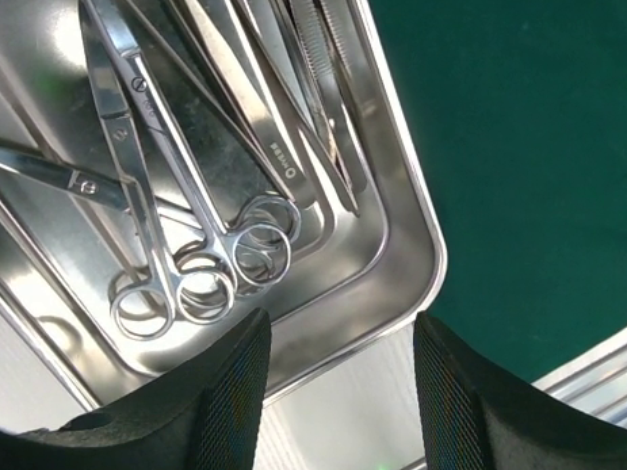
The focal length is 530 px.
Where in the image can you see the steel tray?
(401, 132)

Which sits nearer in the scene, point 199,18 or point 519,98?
point 199,18

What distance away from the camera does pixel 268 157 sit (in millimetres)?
232

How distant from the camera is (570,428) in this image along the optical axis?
0.071 meters

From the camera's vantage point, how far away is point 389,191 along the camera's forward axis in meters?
0.249

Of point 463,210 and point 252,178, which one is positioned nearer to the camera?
point 252,178

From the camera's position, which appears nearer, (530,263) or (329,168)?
(329,168)

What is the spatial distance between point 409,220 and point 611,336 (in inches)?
8.23

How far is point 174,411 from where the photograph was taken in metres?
0.083

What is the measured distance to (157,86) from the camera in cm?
20.8

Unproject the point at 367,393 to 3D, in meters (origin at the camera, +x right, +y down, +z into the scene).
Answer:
(0.031, 0.091, 0.298)

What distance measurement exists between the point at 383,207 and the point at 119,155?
0.120 meters

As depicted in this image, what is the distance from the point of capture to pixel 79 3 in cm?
19.2

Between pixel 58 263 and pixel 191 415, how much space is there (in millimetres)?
164

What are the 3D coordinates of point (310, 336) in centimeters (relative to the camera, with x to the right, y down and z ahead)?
(-0.1, 4.9, 25.1)

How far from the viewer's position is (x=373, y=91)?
19.8 cm

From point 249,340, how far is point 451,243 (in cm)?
17.8

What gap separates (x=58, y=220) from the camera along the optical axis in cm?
21.5
